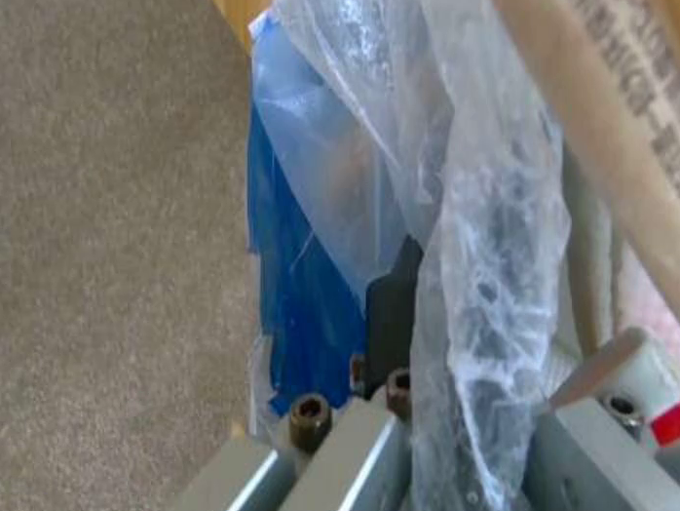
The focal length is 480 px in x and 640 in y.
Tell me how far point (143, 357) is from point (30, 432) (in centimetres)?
9.6

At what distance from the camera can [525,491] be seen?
0.094 metres

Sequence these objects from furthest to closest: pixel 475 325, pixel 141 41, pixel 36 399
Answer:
pixel 141 41
pixel 36 399
pixel 475 325

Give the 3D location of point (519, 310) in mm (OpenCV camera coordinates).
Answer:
(35, 8, 89)

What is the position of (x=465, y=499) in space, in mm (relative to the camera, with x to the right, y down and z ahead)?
(25, 36, 90)

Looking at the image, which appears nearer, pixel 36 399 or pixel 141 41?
pixel 36 399

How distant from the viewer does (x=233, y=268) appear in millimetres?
481

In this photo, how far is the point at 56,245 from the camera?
0.462 m

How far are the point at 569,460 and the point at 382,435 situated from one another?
0.035 metres

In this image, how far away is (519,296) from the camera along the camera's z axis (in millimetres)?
89

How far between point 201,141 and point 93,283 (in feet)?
0.482

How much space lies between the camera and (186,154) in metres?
0.505

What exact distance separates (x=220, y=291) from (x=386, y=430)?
0.403 meters

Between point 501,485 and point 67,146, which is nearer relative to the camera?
point 501,485

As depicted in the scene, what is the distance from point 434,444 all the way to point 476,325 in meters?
0.020

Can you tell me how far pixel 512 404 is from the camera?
9.0 centimetres

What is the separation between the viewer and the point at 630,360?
4.16 inches

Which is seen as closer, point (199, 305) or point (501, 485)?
point (501, 485)

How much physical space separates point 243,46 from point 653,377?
0.518 m

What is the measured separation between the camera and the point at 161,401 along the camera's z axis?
438 mm

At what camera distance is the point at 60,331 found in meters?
0.442

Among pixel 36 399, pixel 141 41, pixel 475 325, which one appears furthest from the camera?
pixel 141 41

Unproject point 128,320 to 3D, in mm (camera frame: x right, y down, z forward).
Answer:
(-193, 45, 453)
